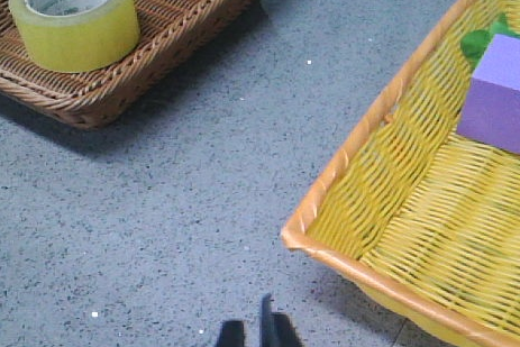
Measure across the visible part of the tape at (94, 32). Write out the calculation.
Actual size ≈ 10.3 cm
Opposite edges: (20, 30), (134, 4)
Size in the image = sqrt((134 - 20)^2 + (30 - 4)^2) = 117 px
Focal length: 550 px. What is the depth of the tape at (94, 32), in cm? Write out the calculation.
Depth = focal length * actual size / size in the image = 550 * 10.3 / 117 = 48.4 cm
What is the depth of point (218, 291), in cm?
37.8
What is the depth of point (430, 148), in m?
0.44
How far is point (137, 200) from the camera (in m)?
0.43
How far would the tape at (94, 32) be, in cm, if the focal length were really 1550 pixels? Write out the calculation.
Depth = focal length * actual size / size in the image = 1550 * 10.3 / 117 = 136.5 cm
